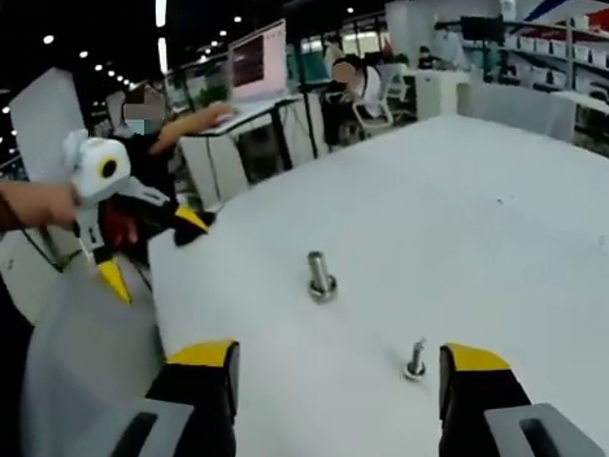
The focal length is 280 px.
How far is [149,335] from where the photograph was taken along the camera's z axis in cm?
33.9

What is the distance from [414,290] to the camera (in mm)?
307

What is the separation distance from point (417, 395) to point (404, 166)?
20.28 inches

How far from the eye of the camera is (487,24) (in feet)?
7.13

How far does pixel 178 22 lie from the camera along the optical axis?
3023 mm

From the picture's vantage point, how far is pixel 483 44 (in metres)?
2.36

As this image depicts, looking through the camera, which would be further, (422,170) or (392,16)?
(392,16)

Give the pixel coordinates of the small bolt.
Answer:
(416, 361)

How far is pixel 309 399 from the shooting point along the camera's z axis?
22.7 cm

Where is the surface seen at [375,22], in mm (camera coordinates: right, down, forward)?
(1026, -3193, 3288)

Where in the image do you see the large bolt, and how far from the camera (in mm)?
(320, 277), 314 mm

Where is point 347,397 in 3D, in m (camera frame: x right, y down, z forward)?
(0.037, 0.158, 0.219)

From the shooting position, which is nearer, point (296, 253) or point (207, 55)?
point (296, 253)

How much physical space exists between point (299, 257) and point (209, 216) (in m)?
0.26

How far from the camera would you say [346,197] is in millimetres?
533

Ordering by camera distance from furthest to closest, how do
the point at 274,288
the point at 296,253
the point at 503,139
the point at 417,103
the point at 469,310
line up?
1. the point at 417,103
2. the point at 503,139
3. the point at 296,253
4. the point at 274,288
5. the point at 469,310

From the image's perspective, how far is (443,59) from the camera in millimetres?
2856

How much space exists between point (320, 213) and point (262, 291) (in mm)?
198

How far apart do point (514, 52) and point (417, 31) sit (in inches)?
55.84
